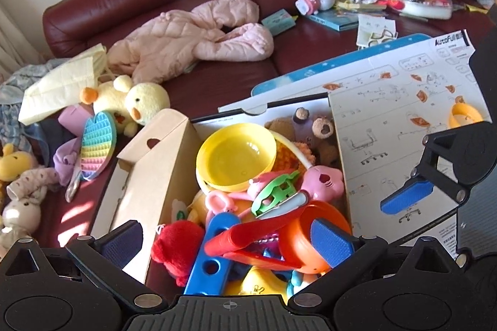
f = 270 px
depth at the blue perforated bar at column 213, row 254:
8.8 inches.
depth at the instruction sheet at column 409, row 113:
17.5 inches.
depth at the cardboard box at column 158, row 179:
15.9 inches.
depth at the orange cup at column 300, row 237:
8.6 inches.
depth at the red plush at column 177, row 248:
11.1 inches.
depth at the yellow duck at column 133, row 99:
23.9 inches.
